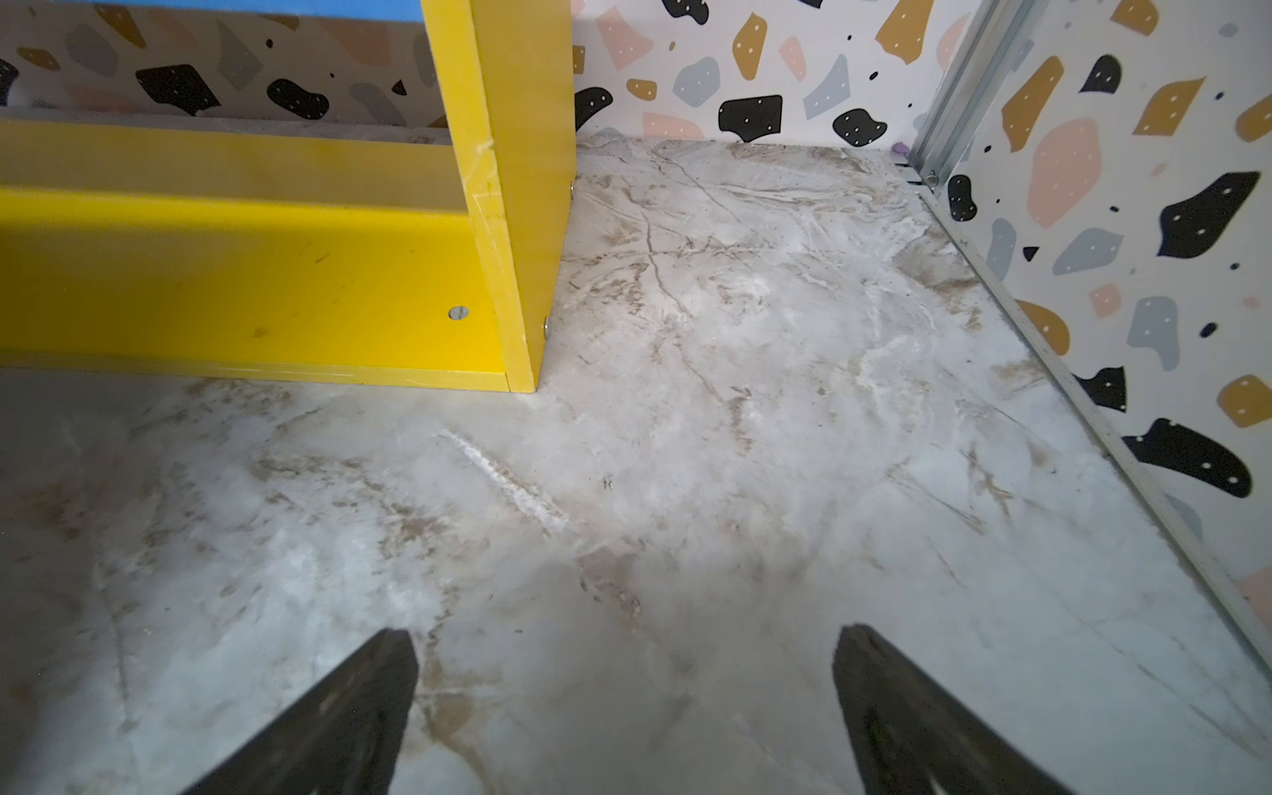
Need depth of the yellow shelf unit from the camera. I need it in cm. I'd say 24.0 cm.
